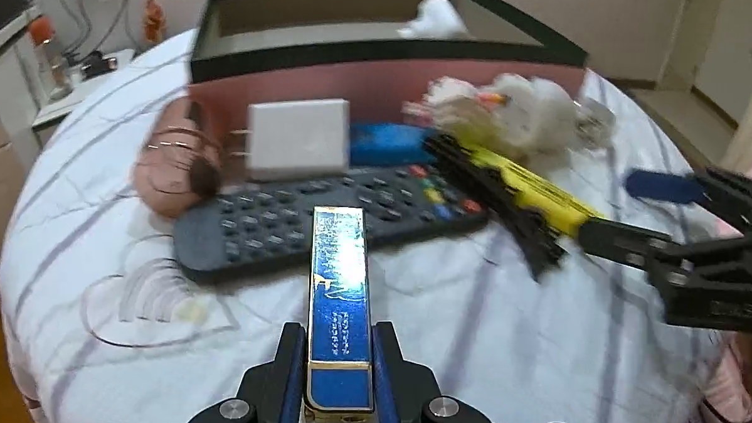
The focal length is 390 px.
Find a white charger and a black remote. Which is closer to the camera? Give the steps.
White charger: pixel (292, 140), depth ≈ 18.6 cm
Black remote: pixel (254, 228), depth ≈ 16.0 cm
Compare the depths: 16.0 < 18.6
Closer to the camera: black remote
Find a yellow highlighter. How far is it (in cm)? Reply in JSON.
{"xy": [564, 214], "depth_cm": 17.3}
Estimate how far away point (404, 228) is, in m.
0.166
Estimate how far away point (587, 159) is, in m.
0.220
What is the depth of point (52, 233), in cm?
17.3
